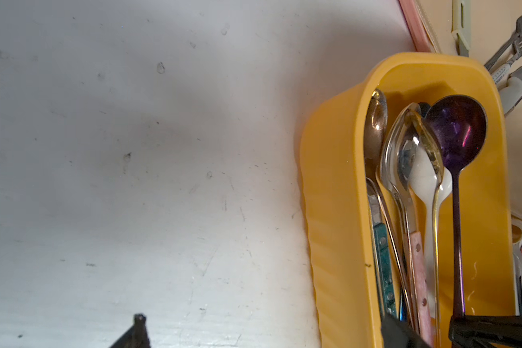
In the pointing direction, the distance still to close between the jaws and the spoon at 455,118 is 4.9 inches.
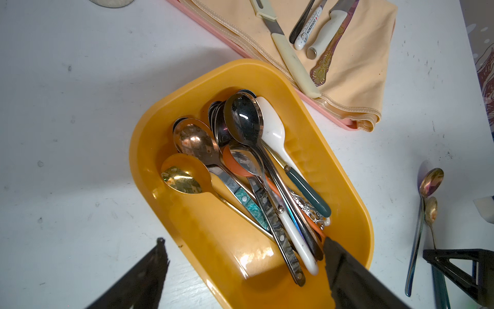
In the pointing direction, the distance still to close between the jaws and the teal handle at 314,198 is 4.3 inches.
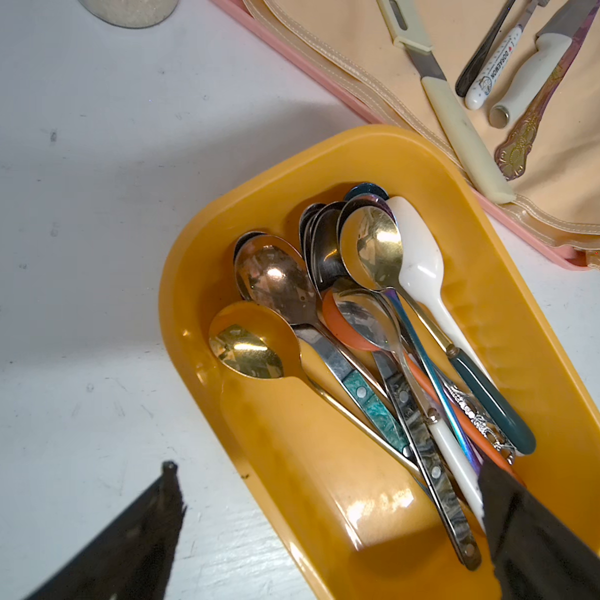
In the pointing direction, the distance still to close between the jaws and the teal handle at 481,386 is 4.1 inches.
